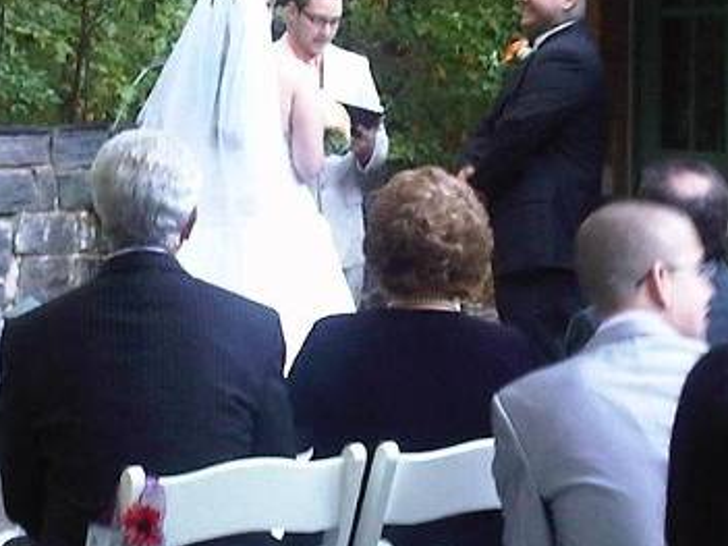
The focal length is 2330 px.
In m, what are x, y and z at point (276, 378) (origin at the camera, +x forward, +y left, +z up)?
(4.42, 0.17, -0.20)

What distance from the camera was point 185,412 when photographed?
4.26m

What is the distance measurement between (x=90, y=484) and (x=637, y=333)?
42.7 inches

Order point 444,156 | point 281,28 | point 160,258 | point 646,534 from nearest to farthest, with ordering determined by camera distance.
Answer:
point 646,534 < point 160,258 < point 281,28 < point 444,156

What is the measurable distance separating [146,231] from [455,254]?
2.10 feet

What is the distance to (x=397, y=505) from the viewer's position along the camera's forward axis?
429 cm

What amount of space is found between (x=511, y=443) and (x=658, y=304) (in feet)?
1.33

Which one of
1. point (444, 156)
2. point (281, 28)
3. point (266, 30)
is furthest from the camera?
point (444, 156)

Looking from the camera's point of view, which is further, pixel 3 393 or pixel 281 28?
pixel 281 28

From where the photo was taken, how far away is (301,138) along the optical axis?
312 inches

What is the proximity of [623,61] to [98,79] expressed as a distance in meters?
3.28

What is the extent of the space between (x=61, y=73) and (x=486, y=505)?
8.01 meters

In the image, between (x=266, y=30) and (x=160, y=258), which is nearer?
(x=160, y=258)

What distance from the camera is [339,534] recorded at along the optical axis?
428 centimetres

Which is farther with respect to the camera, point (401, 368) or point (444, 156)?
point (444, 156)

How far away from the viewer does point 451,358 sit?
4.59 metres

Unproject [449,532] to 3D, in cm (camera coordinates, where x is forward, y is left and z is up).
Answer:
(461, -17, -51)

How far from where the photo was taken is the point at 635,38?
9.79 metres

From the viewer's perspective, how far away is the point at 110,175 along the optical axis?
444 cm

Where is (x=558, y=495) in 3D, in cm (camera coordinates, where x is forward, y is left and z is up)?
(365, -30, -35)

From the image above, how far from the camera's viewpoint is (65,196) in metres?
9.29

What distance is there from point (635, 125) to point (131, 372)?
5792mm

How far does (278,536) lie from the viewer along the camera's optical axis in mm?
4709
